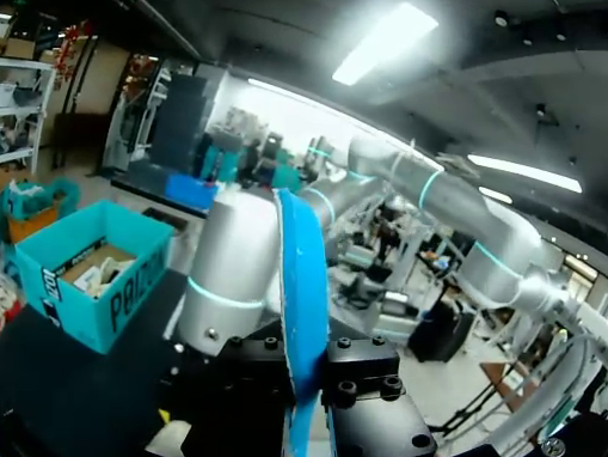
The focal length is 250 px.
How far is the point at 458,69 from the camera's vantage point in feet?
6.448

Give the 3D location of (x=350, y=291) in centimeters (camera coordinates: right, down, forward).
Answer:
(47.2, 63.7, 248.5)

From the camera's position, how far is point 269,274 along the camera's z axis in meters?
0.282

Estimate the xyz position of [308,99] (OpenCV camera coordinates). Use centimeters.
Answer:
(8.4, -237.8, 426.0)

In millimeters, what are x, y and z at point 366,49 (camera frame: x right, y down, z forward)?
(544, -1577, 1776)

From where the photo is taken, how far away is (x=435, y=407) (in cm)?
137.9

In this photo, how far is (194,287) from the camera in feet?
0.844

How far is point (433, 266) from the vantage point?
86.31 inches

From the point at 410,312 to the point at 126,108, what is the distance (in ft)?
14.859

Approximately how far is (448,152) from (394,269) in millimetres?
3858

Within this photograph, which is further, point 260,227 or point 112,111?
point 112,111

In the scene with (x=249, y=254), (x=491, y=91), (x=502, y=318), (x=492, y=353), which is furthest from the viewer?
(x=502, y=318)

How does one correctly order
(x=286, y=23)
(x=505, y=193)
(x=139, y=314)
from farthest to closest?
(x=505, y=193) > (x=286, y=23) > (x=139, y=314)

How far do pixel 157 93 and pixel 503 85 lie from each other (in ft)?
14.923

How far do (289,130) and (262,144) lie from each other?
0.614 metres

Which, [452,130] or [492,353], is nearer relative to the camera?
[492,353]

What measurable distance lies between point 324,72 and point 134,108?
3.251 m

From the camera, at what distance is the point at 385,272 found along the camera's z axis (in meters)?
2.468

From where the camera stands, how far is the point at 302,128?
4466mm

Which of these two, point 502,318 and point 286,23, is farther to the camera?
point 502,318

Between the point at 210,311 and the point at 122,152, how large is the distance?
401.3 cm

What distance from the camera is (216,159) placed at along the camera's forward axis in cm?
176.7

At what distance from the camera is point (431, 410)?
1.337 metres
